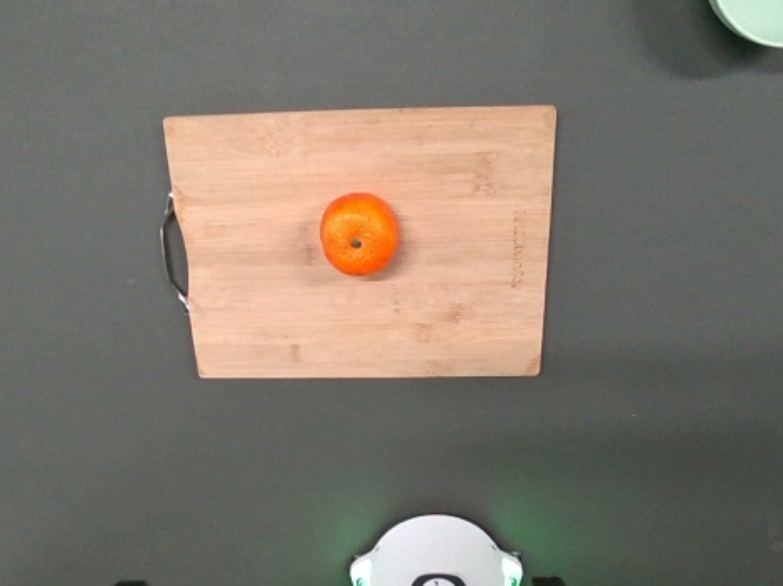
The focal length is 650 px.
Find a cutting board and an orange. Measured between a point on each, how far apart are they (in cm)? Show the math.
Cutting board: pixel (453, 307), depth ≈ 59.2 cm
Orange: pixel (357, 228), depth ≈ 51.7 cm
Offset across the image ≈ 10.1 cm
Depth offset = 59.2 - 51.7 = 7.5 cm
Distance = sqrt(offset across the image^2 + depth offset^2) = sqrt(10.1^2 + 7.5^2) = 12.6 cm
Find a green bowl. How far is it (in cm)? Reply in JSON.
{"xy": [775, 7], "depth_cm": 48.9}
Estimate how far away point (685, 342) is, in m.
0.603
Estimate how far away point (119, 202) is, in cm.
57.9
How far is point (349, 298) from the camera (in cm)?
59.4
